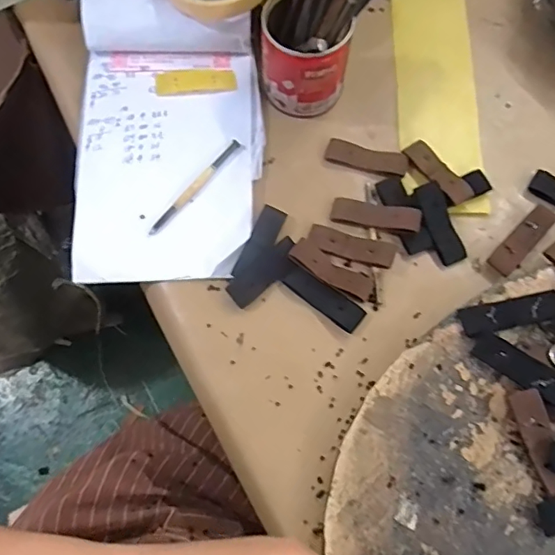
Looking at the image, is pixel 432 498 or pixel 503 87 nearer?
pixel 432 498

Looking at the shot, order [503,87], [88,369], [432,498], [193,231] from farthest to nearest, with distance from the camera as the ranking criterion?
[88,369] → [503,87] → [193,231] → [432,498]

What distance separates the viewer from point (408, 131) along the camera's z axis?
1.342 ft

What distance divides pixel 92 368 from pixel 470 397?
87.8 cm

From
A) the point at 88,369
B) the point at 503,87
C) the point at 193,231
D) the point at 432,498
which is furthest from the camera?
the point at 88,369

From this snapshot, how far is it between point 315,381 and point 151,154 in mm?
213

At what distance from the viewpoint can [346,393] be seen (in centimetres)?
34.1

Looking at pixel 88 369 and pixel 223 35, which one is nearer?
pixel 223 35

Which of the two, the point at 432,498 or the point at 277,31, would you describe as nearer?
the point at 432,498

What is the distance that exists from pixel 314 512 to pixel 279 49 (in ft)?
1.016

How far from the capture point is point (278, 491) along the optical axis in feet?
1.061

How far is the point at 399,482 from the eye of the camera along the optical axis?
0.310 m

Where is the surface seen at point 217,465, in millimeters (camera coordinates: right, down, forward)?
(-47, 146, 396)

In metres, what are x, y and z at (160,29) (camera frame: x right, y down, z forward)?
(-0.094, -0.199, 0.409)

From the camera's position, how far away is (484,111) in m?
0.424

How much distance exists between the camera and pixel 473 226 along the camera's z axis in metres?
0.387

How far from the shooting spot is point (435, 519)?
0.304 metres

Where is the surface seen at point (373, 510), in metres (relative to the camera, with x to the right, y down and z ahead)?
(0.058, 0.140, 0.305)

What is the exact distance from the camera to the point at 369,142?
15.98 inches

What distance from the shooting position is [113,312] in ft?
3.313

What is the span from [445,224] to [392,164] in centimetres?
6.4

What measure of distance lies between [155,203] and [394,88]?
8.67 inches

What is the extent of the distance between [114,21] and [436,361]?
1.171ft
